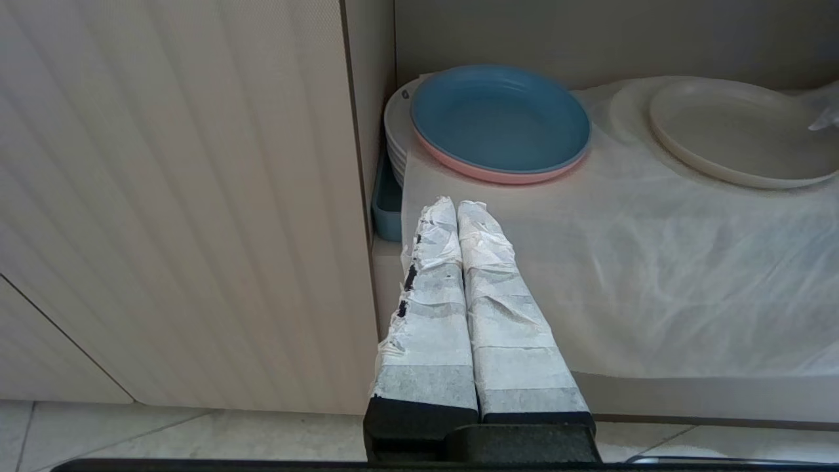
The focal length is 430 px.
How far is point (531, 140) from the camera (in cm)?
44.7
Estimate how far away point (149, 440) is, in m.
0.679
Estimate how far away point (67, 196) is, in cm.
35.5
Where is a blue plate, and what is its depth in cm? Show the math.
Pixel: (496, 115)
Edge pixels: (414, 97), (588, 140)
Apparent span = √((588 − 414)² + (140 − 97)²) = 179 px
Physical span ≈ 18.8 cm
Depth = focal length × physical span / apparent span = 430 × 18.8 / 179 = 45.2 cm
